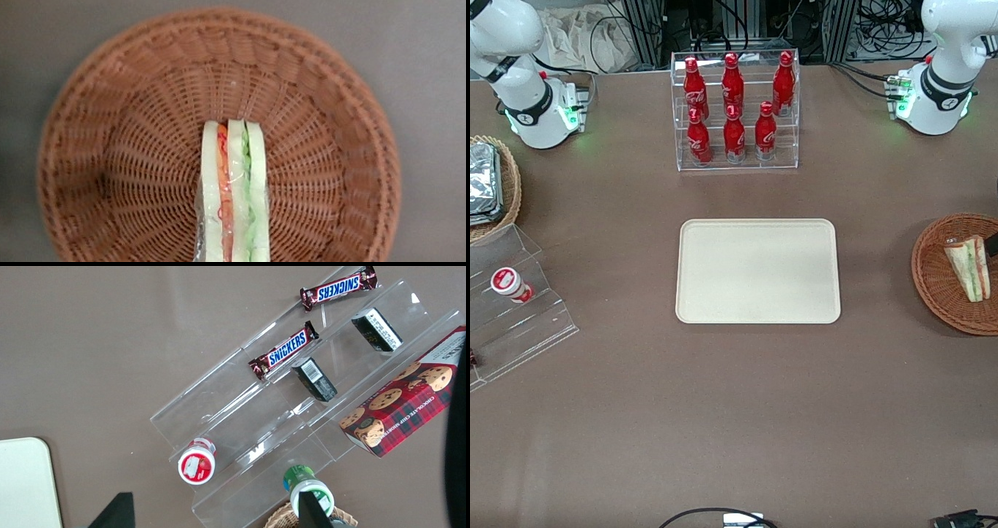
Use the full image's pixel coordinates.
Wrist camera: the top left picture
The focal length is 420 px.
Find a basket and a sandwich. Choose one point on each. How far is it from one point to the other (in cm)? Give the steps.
Basket: at (117, 168), depth ~ 37.4 cm
Sandwich: at (233, 217), depth ~ 30.1 cm
Offset in the image plane ~ 11.6 cm
Depth offset = 37.4 - 30.1 = 7.3 cm
Distance = sqrt(offset in the image plane**2 + depth offset**2) = sqrt(11.6**2 + 7.3**2) = 13.7 cm
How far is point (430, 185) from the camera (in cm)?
38.4
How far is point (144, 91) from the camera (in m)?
0.36
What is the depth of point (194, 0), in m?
0.35
